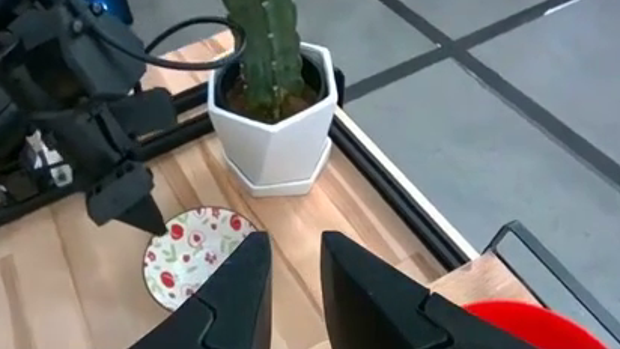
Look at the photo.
(1) What's the depth of the green cactus in this frame, in mm?
Solution: about 498 mm
(2) How far are the surface at (246, 185) and the surface at (324, 56) from each other, in mm?
Solution: about 171 mm
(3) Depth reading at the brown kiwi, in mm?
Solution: not found
(4) In the actual world, the surface at (483, 322) is how far from the surface at (5, 145), in mm?
Solution: about 519 mm
